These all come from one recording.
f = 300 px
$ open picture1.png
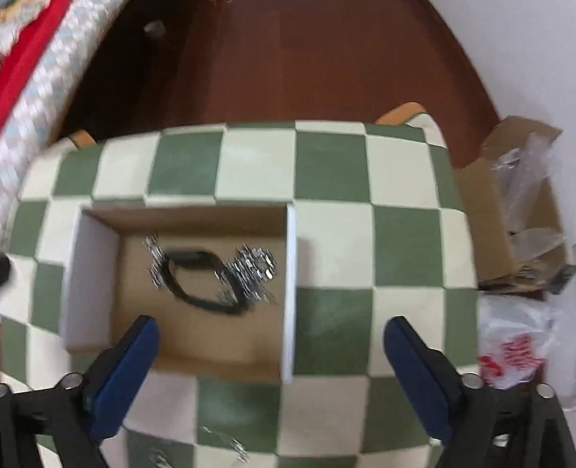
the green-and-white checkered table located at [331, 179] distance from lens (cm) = 28.4
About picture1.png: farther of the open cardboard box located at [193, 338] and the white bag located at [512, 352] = white bag
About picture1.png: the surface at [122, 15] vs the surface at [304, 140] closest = surface at [304, 140]
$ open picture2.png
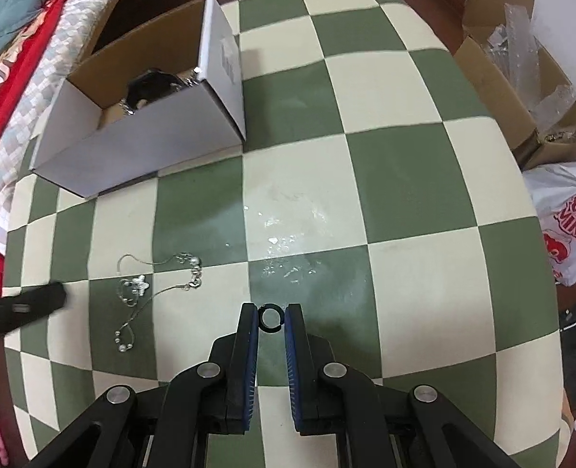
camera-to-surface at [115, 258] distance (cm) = 21.2
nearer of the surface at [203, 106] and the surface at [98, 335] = surface at [203, 106]
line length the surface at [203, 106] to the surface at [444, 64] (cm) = 19.8
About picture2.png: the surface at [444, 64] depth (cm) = 19.4
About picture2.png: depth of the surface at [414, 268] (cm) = 16.3
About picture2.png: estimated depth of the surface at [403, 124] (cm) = 18.9
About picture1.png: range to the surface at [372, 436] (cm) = 21.6
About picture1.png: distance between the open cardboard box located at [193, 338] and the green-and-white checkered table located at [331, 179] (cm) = 19.7
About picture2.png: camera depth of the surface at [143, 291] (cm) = 19.9
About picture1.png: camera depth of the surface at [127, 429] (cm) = 21.1
